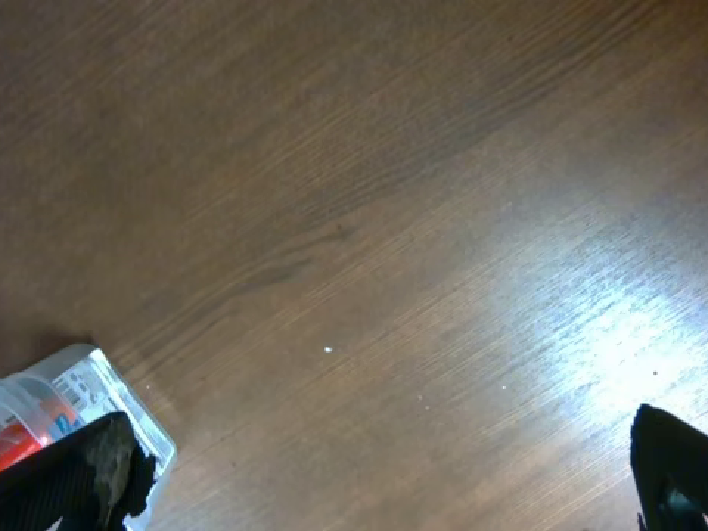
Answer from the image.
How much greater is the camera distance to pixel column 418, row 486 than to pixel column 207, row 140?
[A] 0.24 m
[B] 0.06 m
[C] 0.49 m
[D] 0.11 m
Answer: [B] 0.06 m
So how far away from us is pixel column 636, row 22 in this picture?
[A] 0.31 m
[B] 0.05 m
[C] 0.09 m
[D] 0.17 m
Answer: [A] 0.31 m
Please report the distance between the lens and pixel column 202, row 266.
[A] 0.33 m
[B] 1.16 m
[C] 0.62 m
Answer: [A] 0.33 m
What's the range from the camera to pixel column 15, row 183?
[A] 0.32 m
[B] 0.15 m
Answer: [A] 0.32 m
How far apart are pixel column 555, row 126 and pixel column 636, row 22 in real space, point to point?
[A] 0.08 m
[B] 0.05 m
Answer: [A] 0.08 m
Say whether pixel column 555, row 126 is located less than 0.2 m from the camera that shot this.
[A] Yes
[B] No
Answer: [B] No
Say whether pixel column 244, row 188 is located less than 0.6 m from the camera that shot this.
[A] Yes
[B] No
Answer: [A] Yes
